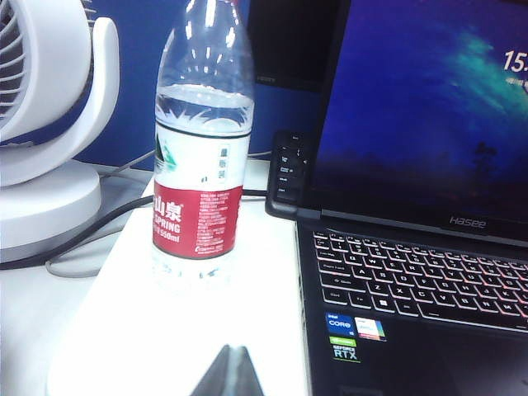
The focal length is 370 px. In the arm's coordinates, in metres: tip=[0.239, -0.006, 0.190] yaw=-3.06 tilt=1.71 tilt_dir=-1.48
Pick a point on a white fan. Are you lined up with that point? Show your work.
White fan: pixel (56, 152)
Going straight down, the gripper lands: below the image
Error right in the image ≈ -0.217 m
Error up in the image ≈ 0.322 m
Image right, in the arm's axes = (cos(yaw), sin(yaw)) = (cos(-3.06), sin(-3.06)) = (-0.997, -0.082)
Image up, in the arm's axes = (-sin(yaw), cos(yaw)) = (0.082, -0.997)
Move = error right × image right + error up × image up = -0.217 × (-0.997, -0.082) + 0.322 × (0.082, -0.997) = (0.243, -0.303) m
Target = tip + move = (0.239, -0.006) + (0.243, -0.303) = (0.482, -0.309) m
Distance to move = √(0.243² + (-0.303)²) = 0.388 m
Lined up (within 0.02 m)? 0.388 ≥ 0.02, so no
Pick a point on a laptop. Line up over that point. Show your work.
Laptop: pixel (412, 281)
Going straight down, the gripper lands: below the image
Error right in the image ≈ 0.142 m
Error up in the image ≈ 0.197 m
Image right, in the arm's axes = (cos(yaw), sin(yaw)) = (cos(-3.06), sin(-3.06)) = (-0.997, -0.082)
Image up, in the arm's axes = (-sin(yaw), cos(yaw)) = (0.082, -0.997)
Move = error right × image right + error up × image up = 0.142 × (-0.997, -0.082) + 0.197 × (0.082, -0.997) = (-0.125, -0.208) m
Target = tip + move = (0.239, -0.006) + (-0.125, -0.208) = (0.114, -0.214) m
Distance to move = √((-0.125)² + (-0.208)²) = 0.243 m
Already lined up (within 0.02 m)? 0.243 ≥ 0.02, so no
